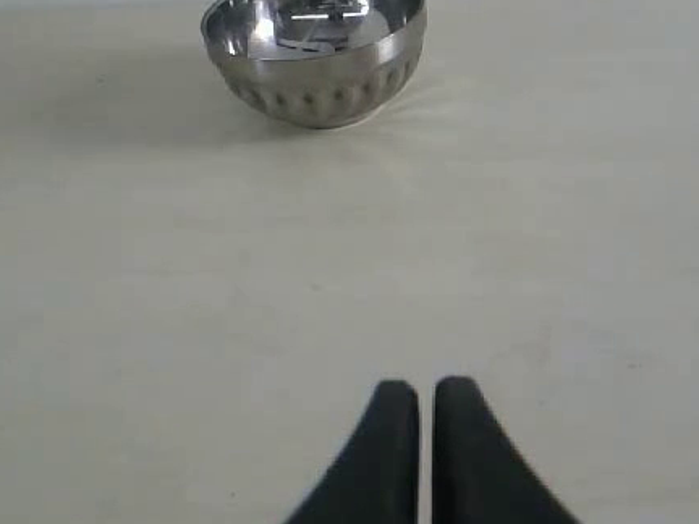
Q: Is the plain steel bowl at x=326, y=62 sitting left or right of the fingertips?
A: left
